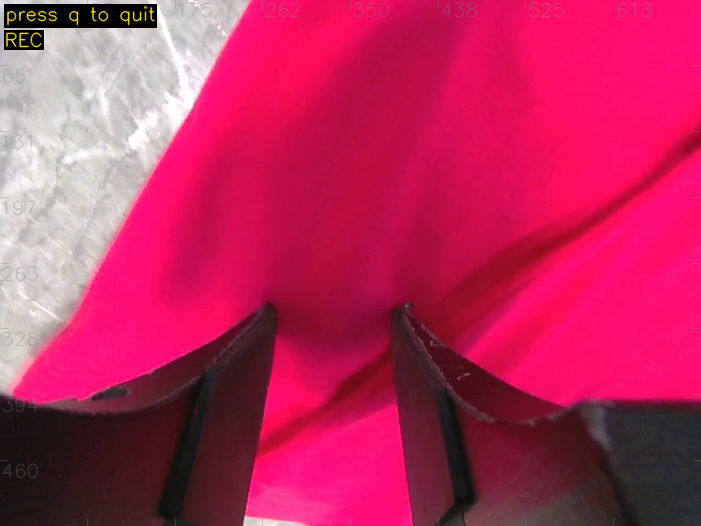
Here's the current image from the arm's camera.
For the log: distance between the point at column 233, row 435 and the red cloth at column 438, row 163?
Around 8.8 centimetres

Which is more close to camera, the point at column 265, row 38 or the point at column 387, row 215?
The point at column 265, row 38

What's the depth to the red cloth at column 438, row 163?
Around 12.1 centimetres

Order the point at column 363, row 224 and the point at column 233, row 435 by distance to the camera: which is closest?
The point at column 233, row 435

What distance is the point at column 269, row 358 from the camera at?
Around 13.9 centimetres

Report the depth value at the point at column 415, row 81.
Around 11.1 centimetres

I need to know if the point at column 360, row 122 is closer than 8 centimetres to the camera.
No

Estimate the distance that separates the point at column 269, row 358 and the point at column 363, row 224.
Around 5.3 centimetres

